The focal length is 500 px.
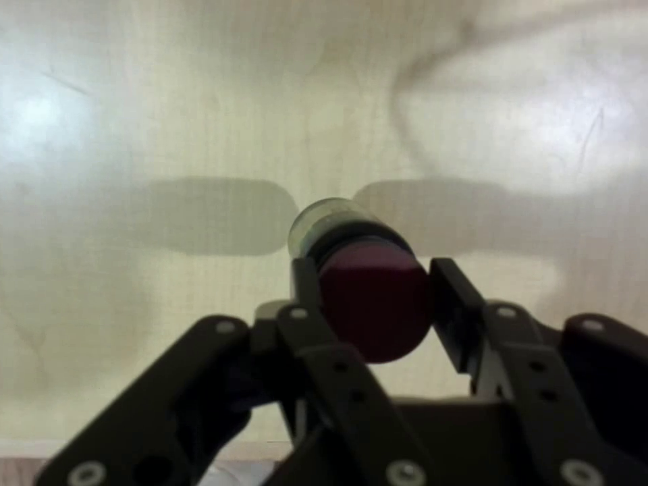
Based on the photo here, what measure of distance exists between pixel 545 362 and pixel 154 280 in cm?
26.1

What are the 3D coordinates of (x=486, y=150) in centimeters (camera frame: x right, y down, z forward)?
(9.7, -5.6, 30.7)

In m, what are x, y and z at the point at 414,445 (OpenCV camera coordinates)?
(0.013, 0.030, 0.075)

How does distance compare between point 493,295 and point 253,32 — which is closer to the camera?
point 253,32

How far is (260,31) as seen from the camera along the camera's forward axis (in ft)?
0.915

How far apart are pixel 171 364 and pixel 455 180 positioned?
0.245 meters

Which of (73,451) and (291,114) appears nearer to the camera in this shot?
(73,451)

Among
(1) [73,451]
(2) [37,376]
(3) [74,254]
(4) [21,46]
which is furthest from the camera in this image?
(2) [37,376]

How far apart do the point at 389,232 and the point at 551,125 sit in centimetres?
18.0

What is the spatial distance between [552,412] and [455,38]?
25.1 centimetres

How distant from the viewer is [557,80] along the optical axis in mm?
299

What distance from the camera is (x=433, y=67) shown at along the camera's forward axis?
0.957 feet

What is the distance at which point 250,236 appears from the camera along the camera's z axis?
1.017 feet

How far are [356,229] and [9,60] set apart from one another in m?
0.235

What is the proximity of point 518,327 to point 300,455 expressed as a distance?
6.6 centimetres

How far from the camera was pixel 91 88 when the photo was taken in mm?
279

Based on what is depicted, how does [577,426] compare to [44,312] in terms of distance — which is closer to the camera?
[577,426]

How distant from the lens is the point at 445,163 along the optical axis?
0.307m

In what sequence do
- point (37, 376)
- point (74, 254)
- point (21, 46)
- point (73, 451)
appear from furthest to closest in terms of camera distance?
point (37, 376), point (74, 254), point (21, 46), point (73, 451)

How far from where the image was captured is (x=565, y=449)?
0.076 meters

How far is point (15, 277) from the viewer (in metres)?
0.305

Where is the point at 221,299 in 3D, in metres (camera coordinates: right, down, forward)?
(-0.068, 0.037, 0.320)

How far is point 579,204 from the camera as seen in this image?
32.1 centimetres
